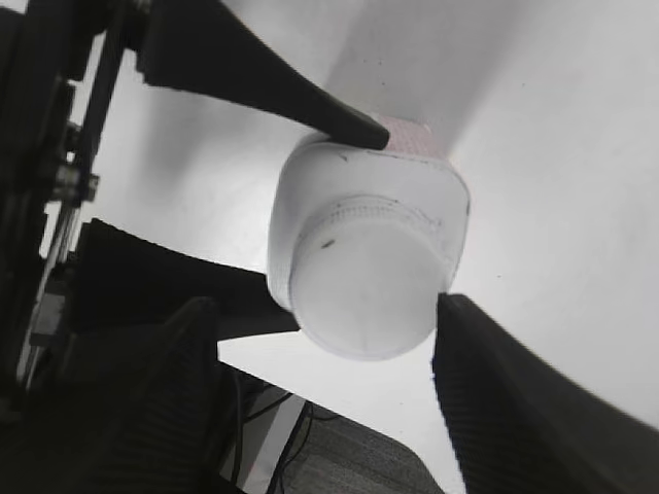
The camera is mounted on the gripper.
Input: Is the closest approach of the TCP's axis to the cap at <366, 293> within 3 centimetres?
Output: yes
